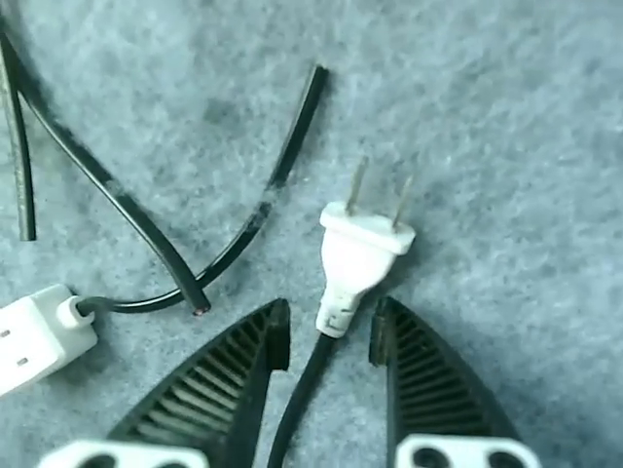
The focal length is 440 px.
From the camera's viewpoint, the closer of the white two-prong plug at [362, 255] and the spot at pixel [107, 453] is the spot at pixel [107, 453].
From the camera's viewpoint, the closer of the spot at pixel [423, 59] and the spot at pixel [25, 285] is the spot at pixel [423, 59].
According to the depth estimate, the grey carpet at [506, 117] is 4.0 inches from the camera.
